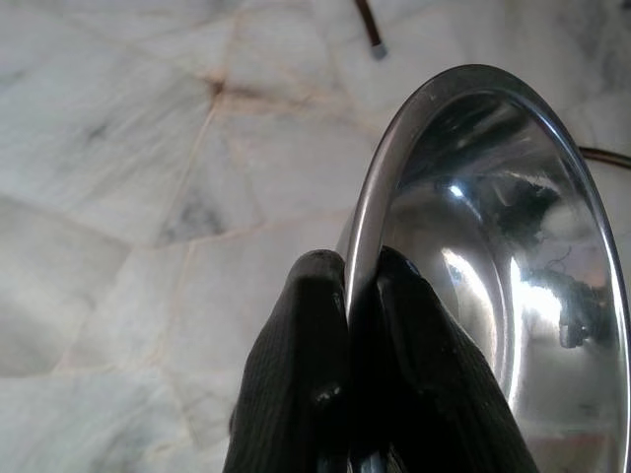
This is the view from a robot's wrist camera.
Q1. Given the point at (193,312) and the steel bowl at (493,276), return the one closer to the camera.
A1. steel bowl at (493,276)

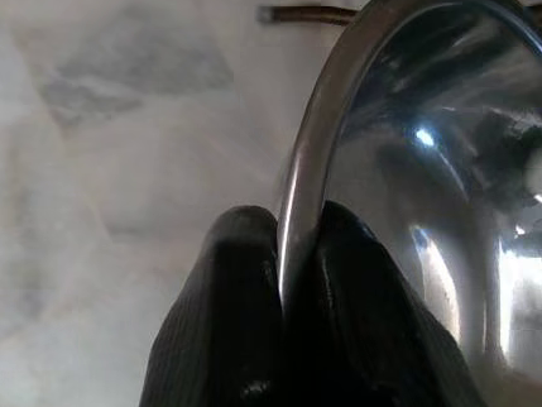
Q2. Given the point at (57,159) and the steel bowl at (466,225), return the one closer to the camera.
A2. steel bowl at (466,225)

